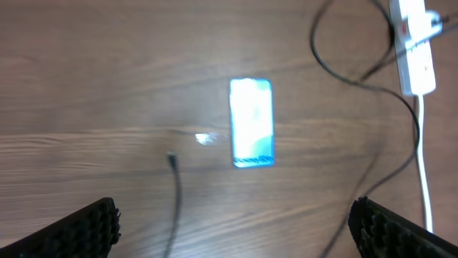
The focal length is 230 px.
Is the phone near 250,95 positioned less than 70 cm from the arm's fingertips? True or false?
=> True
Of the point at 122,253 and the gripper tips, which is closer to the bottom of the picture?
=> The point at 122,253
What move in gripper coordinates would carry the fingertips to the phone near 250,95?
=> 3.8 cm to the right, 5.8 cm down, 33.3 cm forward
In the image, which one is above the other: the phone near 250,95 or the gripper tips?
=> The phone near 250,95
